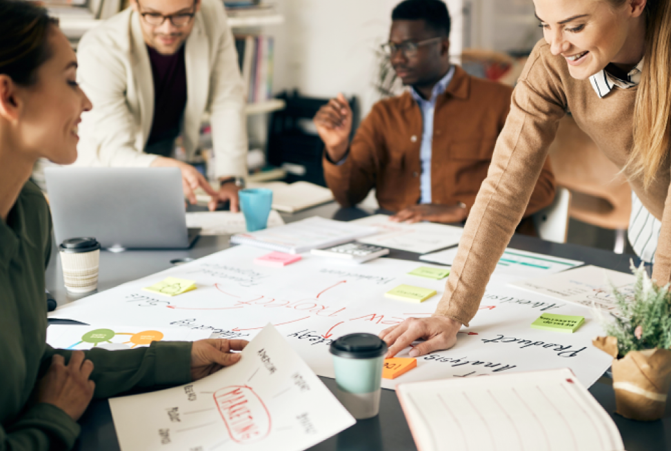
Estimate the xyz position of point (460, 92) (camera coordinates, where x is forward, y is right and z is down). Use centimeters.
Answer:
(209, 44, -47)

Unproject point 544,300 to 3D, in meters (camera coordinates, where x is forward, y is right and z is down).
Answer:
(1.10, 0.38, 0.14)

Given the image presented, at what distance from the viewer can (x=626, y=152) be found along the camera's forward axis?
1.12m

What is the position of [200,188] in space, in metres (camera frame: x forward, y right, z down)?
(1.91, -0.43, -0.12)

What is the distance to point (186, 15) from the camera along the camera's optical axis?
6.37 feet

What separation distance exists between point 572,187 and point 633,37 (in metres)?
1.96

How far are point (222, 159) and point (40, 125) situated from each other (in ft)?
5.18

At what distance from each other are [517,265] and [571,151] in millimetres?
1769

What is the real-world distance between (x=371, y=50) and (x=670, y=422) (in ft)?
9.69

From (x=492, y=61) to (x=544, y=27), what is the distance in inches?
93.9

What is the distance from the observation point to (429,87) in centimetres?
212

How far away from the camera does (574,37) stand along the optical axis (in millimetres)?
926

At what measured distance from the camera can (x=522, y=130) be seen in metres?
1.05

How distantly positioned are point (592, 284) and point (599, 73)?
41cm

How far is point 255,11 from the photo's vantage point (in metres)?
3.13

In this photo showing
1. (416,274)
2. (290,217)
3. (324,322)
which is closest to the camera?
(324,322)

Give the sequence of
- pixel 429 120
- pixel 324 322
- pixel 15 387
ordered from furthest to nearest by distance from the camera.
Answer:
pixel 429 120 > pixel 324 322 > pixel 15 387

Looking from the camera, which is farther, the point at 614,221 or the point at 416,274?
the point at 614,221

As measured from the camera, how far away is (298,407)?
0.68 metres

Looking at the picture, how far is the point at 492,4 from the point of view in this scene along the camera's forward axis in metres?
3.30

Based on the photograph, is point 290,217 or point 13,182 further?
point 290,217

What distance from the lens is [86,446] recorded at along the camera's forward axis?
0.66 m

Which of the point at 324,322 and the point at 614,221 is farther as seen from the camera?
the point at 614,221
